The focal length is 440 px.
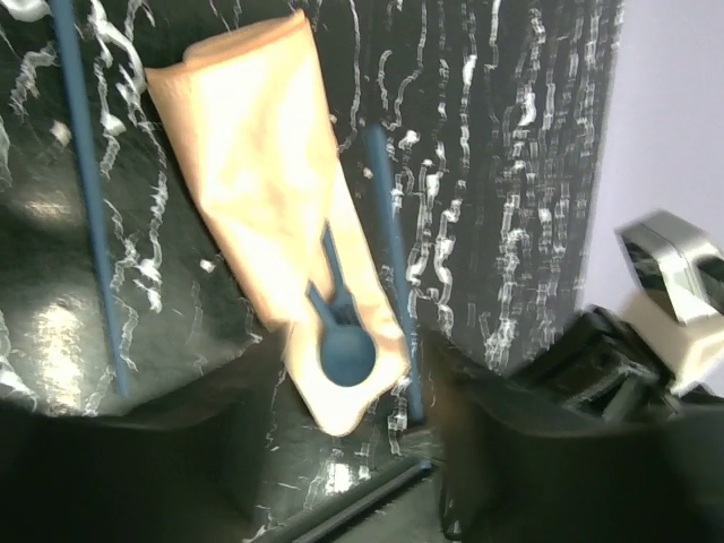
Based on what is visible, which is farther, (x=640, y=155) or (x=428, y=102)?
(x=640, y=155)

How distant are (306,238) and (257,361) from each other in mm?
159

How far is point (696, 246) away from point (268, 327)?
221mm

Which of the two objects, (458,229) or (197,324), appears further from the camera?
(458,229)

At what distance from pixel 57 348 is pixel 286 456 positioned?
17.1 cm

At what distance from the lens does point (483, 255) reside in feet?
1.513

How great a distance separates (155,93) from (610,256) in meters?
0.703

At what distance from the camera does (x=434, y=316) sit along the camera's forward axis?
41.6 centimetres

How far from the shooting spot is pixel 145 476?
53 millimetres

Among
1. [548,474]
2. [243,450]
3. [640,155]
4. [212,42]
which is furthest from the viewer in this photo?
[640,155]

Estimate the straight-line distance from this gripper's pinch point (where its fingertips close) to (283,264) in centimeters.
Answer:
11.4

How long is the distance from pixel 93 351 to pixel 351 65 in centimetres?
22.9

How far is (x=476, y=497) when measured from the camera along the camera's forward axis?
7.3 centimetres

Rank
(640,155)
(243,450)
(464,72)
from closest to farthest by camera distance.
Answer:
(243,450), (464,72), (640,155)

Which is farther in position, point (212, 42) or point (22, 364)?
point (212, 42)

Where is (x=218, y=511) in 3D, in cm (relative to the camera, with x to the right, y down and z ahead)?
(-2.4, 3.9, 7.2)

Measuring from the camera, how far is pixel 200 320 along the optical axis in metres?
0.247

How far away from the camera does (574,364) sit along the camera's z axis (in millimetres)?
222

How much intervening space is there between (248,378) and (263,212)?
0.159m

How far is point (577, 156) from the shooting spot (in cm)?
60.2

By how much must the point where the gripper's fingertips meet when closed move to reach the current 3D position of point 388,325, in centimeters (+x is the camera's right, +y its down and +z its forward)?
(2.1, 1.8, 18.7)

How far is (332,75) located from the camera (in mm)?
281

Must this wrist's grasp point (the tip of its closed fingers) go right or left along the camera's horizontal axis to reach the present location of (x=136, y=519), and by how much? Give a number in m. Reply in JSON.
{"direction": "left", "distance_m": 0.025}

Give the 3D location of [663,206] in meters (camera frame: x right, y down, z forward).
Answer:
(0.446, -0.103, 0.650)

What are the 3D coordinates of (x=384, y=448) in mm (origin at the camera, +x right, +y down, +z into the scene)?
(18, 155, 394)

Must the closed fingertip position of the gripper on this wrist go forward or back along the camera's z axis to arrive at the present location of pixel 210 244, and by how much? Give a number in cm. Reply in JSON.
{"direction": "forward", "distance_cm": 9.4}

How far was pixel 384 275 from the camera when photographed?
352mm
